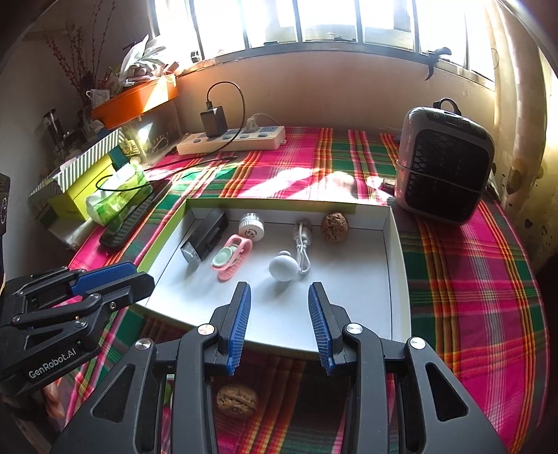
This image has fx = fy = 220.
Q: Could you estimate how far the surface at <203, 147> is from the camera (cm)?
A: Approx. 43.0 cm
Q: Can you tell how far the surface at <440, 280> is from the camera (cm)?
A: Approx. 16.7 cm
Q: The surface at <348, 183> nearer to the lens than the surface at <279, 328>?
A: No
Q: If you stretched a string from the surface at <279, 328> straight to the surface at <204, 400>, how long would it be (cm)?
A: Approx. 12.6 cm
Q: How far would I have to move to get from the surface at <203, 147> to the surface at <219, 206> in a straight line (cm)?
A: Approx. 26.0 cm
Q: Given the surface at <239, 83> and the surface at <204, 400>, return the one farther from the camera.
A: The surface at <239, 83>
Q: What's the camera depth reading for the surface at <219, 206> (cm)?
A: Approx. 24.8 cm
